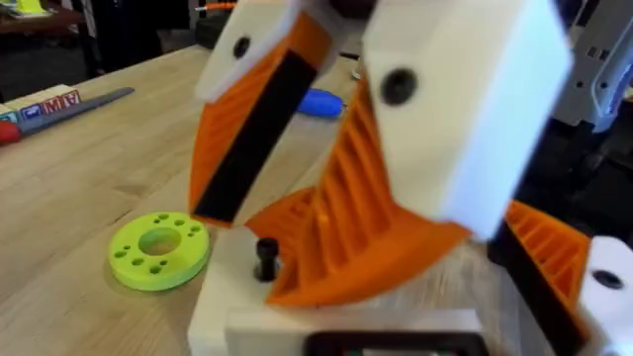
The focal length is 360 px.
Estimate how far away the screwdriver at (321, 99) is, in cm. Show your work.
Physical size: about 4.5 cm
Edge pixels: (318, 116), (324, 90)
Size in pixels = sqrt((324 - 318)^2 + (116 - 90)^2) = 27 px
Distance = focal length * physical size / size in pixels = 360 * 4.5 / 27 = 60.0 cm
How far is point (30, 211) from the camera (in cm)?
37.8
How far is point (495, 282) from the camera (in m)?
0.380
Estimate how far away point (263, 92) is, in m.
0.163
